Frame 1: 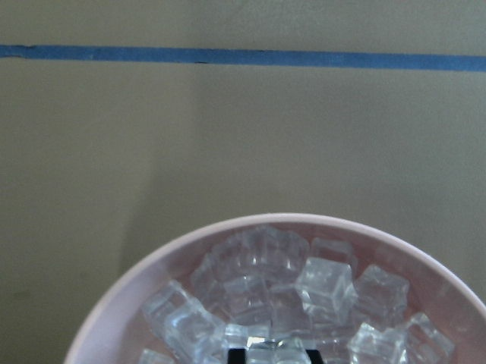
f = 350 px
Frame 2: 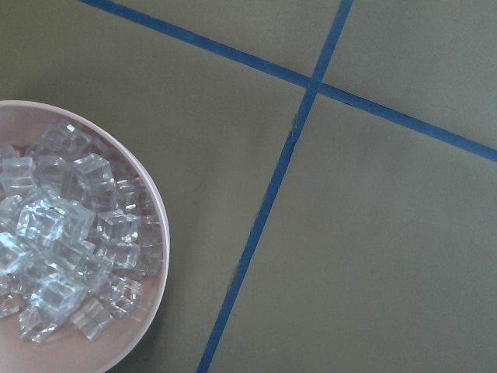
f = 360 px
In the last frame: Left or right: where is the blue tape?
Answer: right
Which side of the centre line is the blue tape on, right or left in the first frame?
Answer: right
